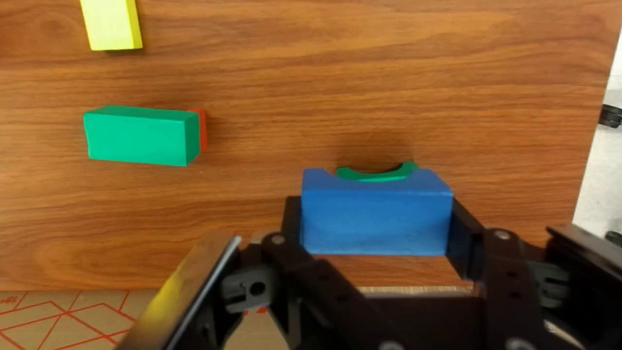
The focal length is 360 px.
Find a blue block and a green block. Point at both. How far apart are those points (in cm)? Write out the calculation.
Blue block: pixel (366, 218), depth ≈ 14.7 cm
Green block: pixel (134, 135), depth ≈ 21.8 cm
Offset across the image ≈ 13.7 cm
Depth offset = 21.8 - 14.7 = 7.1 cm
Total distance = √(offset across the image² + depth offset²) = √(13.7² + 7.1²) = 15.4 cm
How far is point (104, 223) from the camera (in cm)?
31.2
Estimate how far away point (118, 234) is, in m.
0.316
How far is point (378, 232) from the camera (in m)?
0.149
